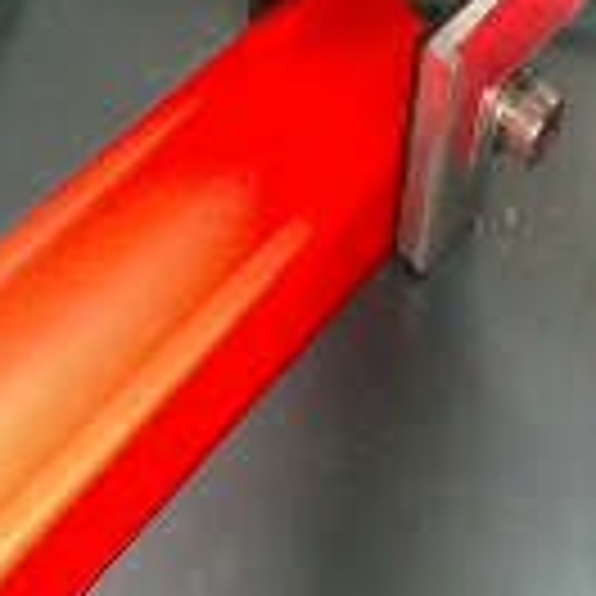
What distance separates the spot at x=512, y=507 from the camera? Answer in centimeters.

11.8cm

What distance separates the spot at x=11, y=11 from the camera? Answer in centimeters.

17.6cm

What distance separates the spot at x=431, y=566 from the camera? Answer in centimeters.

11.5cm

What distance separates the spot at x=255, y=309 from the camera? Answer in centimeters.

13.3cm

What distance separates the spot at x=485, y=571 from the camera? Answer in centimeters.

11.4cm

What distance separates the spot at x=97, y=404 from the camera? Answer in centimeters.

12.4cm

